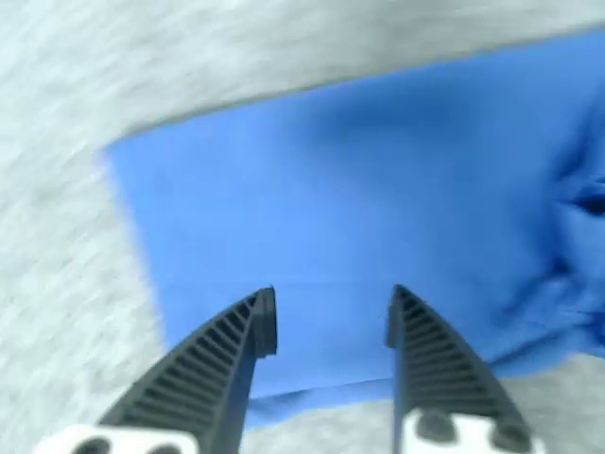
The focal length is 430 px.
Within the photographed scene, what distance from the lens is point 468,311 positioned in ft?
0.68

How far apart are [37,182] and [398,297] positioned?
0.629 ft

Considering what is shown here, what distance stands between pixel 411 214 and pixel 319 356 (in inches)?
3.32

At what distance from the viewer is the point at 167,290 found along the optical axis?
0.712ft

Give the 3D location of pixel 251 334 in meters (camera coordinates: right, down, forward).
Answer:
(-0.013, 0.029, 0.116)

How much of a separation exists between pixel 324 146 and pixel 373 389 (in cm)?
12.4

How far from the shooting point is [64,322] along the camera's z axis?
0.733 ft

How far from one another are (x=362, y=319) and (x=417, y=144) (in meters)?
0.09

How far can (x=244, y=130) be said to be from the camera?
8.14 inches

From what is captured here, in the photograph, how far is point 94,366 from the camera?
0.22 metres

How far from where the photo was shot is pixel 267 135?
0.21 metres

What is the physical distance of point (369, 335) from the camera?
213 millimetres

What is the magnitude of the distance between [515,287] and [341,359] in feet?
0.30

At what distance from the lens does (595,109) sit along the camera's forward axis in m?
0.20

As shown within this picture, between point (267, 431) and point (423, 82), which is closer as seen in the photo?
point (423, 82)

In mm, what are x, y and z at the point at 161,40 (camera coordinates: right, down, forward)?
(-67, -90, 205)

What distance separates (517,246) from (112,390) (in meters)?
0.22

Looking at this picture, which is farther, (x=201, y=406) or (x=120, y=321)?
(x=120, y=321)

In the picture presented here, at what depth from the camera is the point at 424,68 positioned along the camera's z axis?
0.649ft

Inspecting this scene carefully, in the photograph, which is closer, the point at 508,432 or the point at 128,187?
the point at 508,432

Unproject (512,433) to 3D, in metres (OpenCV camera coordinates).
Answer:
(0.037, 0.035, 0.074)
